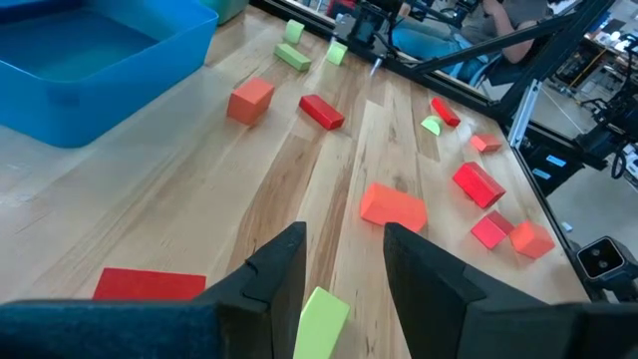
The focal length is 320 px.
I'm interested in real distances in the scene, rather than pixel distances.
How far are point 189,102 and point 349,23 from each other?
51.0 cm

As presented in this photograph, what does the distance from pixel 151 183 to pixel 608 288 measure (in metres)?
0.508

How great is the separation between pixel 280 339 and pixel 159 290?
0.161m

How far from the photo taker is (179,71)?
37.4 centimetres

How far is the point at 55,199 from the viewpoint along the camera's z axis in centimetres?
23.0

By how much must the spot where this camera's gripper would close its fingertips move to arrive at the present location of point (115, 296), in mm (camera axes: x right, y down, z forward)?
(-129, 47, 75)

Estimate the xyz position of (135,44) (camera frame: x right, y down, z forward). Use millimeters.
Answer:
(-236, -175, 406)

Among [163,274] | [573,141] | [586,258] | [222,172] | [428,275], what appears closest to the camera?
[428,275]

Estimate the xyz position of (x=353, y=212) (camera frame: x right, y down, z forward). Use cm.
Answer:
(3.4, 3.1, 33.6)

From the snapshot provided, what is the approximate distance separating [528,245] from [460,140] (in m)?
0.247

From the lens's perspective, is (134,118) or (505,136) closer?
(134,118)

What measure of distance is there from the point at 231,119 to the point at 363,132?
189mm

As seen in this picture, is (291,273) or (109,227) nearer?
(291,273)

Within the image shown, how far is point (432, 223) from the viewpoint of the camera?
0.372m

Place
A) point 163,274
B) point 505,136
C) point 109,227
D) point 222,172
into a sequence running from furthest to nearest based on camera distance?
point 505,136 > point 222,172 > point 109,227 > point 163,274

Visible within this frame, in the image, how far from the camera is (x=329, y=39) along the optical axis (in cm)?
70.3

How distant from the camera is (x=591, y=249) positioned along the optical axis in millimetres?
400

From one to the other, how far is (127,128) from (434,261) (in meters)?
0.316

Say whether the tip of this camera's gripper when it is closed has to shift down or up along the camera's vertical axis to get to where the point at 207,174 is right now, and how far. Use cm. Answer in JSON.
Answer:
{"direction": "up", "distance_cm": 2.7}

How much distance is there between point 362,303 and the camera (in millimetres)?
265

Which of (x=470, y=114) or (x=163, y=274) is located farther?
(x=470, y=114)

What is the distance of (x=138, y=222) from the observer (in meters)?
0.243

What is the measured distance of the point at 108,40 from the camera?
1.283 ft

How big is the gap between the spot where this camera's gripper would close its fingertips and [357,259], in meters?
0.194

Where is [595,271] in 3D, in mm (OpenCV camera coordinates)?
(333, 108, 387)

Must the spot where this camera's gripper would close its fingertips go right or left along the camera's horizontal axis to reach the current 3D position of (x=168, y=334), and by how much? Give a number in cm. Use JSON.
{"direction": "left", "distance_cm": 2.7}

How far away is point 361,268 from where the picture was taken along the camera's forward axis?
29.0 centimetres
